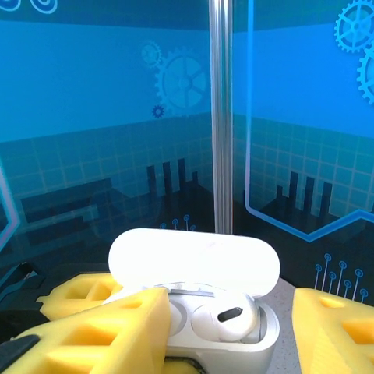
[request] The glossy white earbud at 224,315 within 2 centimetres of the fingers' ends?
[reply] Yes.
